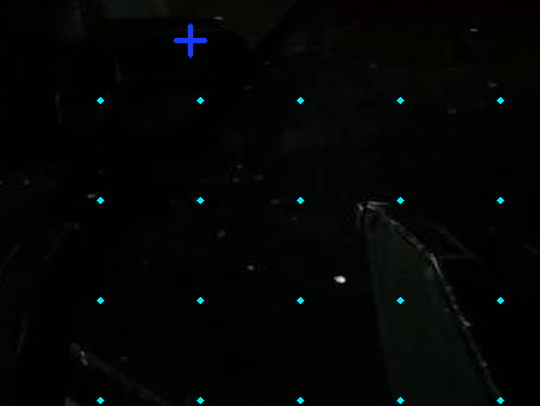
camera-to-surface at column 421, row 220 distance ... 4 inches
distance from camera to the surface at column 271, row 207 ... 8 inches
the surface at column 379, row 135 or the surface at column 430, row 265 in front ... the surface at column 430, row 265
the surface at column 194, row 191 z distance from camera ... 9 inches
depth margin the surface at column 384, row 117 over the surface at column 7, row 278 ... 6 inches
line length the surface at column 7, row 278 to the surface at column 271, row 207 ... 5 inches
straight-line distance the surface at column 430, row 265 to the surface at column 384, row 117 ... 6 inches
